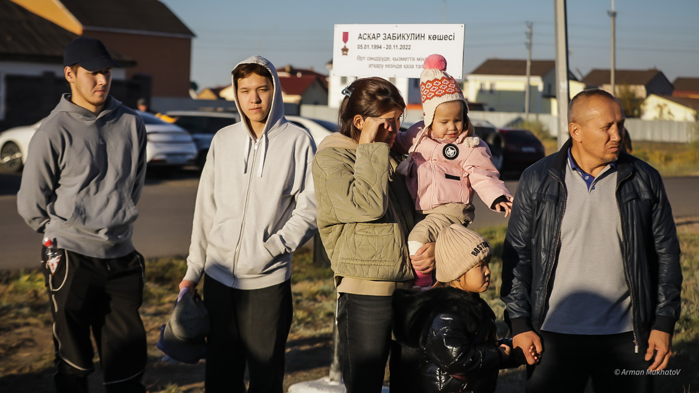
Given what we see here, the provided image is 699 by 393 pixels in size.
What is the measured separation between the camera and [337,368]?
14.7 ft

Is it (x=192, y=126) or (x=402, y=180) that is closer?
(x=402, y=180)

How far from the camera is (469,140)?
10.1ft

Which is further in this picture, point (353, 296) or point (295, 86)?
point (295, 86)

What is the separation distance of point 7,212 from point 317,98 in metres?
67.8

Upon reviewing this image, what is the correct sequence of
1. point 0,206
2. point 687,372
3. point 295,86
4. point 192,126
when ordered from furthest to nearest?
point 295,86 > point 192,126 > point 0,206 > point 687,372

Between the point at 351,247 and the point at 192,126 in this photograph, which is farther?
the point at 192,126

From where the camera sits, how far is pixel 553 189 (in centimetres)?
292

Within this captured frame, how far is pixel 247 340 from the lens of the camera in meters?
3.39

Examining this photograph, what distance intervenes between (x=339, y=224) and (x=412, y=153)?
48cm

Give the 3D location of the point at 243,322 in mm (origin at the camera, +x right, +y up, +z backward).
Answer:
(-532, -631, -3396)

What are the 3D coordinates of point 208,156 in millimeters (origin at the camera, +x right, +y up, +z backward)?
(-739, 209, -3551)

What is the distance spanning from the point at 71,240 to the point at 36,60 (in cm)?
2556

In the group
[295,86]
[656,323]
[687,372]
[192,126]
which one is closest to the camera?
[656,323]

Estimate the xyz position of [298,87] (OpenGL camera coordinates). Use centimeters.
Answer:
(-553, 1185, -7362)

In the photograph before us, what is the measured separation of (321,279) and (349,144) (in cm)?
452

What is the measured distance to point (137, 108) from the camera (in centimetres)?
2517

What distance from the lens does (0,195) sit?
39.2ft

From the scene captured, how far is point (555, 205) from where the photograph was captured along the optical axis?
9.50 feet

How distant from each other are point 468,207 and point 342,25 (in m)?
2.20

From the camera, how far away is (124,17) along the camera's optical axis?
41.8 metres

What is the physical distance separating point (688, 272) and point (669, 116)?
63.2m

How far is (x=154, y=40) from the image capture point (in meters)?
42.2
